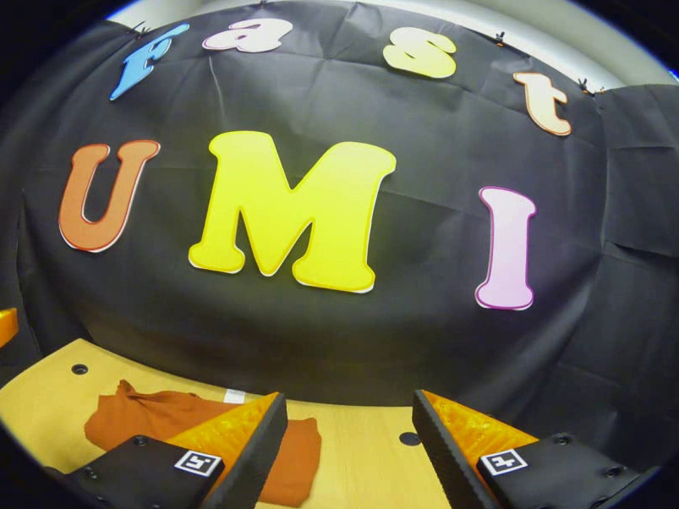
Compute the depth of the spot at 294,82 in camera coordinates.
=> Approx. 44.4cm
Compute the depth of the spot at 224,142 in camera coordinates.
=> Approx. 44.3cm
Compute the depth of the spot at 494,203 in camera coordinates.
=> Approx. 49.9cm
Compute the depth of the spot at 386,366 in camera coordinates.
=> Approx. 53.3cm
